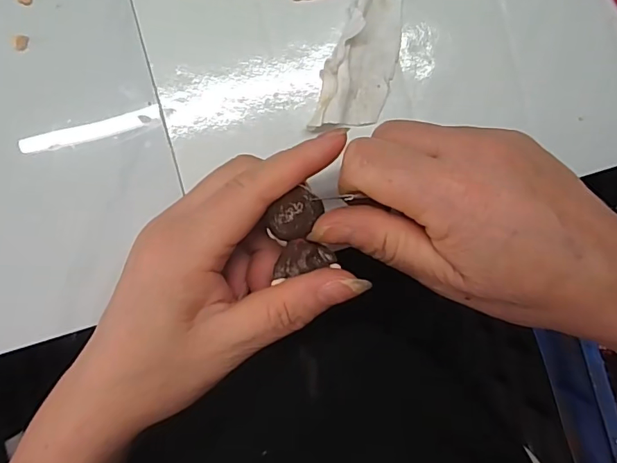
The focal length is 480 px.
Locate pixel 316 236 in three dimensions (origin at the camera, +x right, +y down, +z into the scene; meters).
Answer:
(0.003, 0.001, 0.190)

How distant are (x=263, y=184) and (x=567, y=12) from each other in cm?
21.4

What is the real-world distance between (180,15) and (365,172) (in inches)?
5.48

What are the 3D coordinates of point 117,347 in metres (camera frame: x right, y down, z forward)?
(-0.073, 0.043, 0.194)

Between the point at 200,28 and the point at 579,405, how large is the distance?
0.71 metres

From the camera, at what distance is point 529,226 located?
0.18 m

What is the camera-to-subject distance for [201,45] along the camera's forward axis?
0.811 ft

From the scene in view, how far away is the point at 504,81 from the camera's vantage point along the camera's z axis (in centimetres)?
26.9

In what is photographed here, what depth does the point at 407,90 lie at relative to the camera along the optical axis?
260 millimetres

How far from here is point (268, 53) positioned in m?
0.25

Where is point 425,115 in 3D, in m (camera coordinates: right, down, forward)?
(0.065, -0.066, 0.263)

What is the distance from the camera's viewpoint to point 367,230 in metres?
0.19

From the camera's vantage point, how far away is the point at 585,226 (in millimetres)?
185

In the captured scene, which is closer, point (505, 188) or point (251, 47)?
point (505, 188)

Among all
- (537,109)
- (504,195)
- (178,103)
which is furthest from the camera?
(537,109)

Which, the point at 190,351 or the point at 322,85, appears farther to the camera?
the point at 322,85

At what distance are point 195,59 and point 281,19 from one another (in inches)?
2.02

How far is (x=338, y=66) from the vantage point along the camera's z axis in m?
0.24

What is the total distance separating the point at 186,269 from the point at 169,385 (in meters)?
0.05

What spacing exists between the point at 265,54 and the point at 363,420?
0.22m

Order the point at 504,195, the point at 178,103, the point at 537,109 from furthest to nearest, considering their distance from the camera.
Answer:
the point at 537,109
the point at 178,103
the point at 504,195

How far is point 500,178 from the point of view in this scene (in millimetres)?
180

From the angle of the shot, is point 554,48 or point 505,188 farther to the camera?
point 554,48
